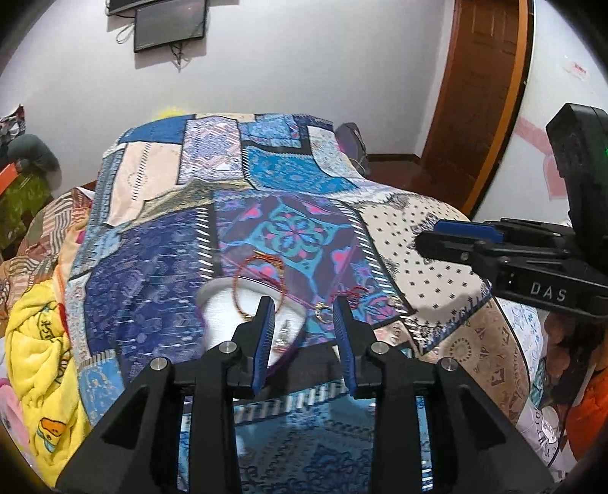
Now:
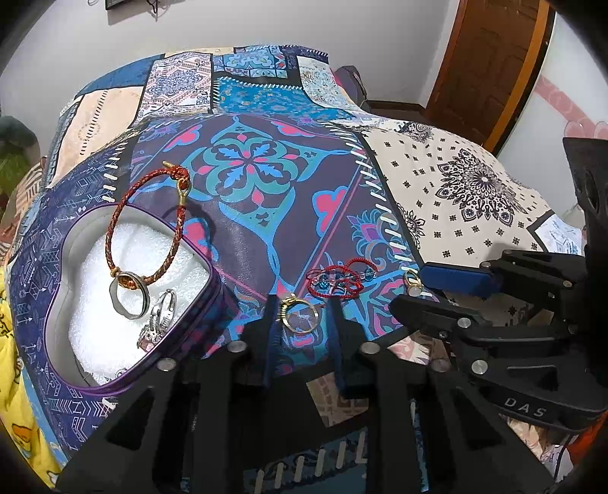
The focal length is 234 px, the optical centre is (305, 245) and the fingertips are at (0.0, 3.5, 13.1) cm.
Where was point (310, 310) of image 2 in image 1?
[332, 312]
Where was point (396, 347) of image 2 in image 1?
[376, 332]
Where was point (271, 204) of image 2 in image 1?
[310, 257]
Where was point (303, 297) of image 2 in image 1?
[329, 305]
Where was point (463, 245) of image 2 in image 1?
[423, 278]
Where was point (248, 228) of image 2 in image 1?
[298, 270]
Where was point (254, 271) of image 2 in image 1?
[303, 292]
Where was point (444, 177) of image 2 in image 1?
[414, 235]
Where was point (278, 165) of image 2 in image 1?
[311, 235]
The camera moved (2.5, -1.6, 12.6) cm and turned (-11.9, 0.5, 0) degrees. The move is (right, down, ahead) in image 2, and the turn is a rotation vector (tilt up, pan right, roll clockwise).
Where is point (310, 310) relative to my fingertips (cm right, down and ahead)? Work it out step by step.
In image 1: (332, 312)
Lens distortion: small
With the camera's turn undone = (332, 312) rotated by (11.9, -0.5, 0) degrees = (329, 262)
Parallax in y = 262 - 310 = -48 px
Pixels from centre = 262 - 245 = 17 px
Depth = (focal length * move down - pixels from centre * move ahead) / parallax = (234 * (-1.6) - 17 * 12.6) / (-48) = (-374.4 - 214.2) / (-48) = -588.6 / (-48) = 12.3 cm
Right of the camera = (x - centre x) * depth / focal length = (310 - 305) * 12.3 / 234 = 0.3 cm
Down from the camera = (y - centre y) * depth / focal length = (310 - 245) * 12.3 / 234 = 3.4 cm
Offset = (right, down, depth) - fingertips = (0.3, 3.4, 12.3) - (0.0, 3.5, 13.1) = (0.3, -0.1, -0.8) cm
Is that point where the fingertips would close? yes
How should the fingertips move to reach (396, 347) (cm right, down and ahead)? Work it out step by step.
In image 1: (376, 332)
Lens distortion: noticeable, but triangulation still works here
With the camera's turn undone = (376, 332) rotated by (11.9, -0.5, 0) degrees = (370, 280)
Parallax in y = 280 - 347 = -67 px
Pixels from centre = 280 - 245 = 35 px
Depth = (focal length * move down - pixels from centre * move ahead) / parallax = (234 * (-1.6) - 35 * 12.6) / (-67) = (-374.4 - 441) / (-67) = -815.4 / (-67) = 12.2 cm
Right of the camera ≈ 5.4 cm
Down from the camera ≈ 6.1 cm
Offset = (right, down, depth) - fingertips = (5.4, 6.1, 12.2) - (0.0, 3.5, 13.1) = (5.4, 2.6, -0.9) cm
Is that point where the fingertips would close? no
